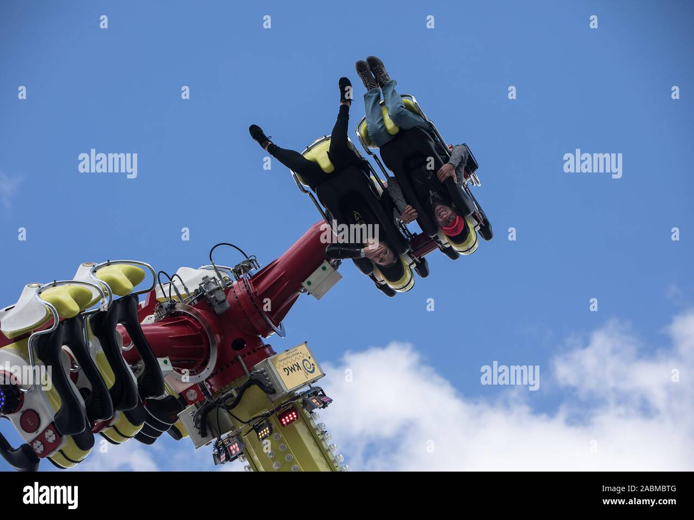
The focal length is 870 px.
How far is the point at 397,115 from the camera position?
15.1 m

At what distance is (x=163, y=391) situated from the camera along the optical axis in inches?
585

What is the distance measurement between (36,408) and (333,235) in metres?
6.46

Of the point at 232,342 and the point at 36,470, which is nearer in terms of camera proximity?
the point at 36,470

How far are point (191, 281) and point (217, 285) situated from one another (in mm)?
844

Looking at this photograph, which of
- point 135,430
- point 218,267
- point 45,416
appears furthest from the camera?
point 218,267

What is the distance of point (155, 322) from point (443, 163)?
20.7 ft

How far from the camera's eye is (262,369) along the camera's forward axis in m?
16.6

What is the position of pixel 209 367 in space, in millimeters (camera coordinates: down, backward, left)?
(2087, -16820, 2663)

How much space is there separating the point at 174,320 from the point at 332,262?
10.7ft

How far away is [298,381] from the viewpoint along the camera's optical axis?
1652 centimetres

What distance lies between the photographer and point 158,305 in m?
17.2

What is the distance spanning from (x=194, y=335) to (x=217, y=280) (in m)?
1.37

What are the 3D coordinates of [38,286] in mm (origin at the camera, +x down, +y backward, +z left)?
(402, -13201, 4701)

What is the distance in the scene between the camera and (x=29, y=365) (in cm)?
1261

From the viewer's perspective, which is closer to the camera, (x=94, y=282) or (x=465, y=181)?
(x=94, y=282)

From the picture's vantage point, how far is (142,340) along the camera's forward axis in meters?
14.4

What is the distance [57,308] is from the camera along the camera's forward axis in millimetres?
12684

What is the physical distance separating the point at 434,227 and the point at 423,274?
5.63 feet

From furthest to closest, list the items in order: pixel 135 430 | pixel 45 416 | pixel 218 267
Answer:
1. pixel 218 267
2. pixel 135 430
3. pixel 45 416

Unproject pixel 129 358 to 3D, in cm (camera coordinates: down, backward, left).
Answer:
(171, -1504, 378)

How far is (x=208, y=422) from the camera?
16617 millimetres
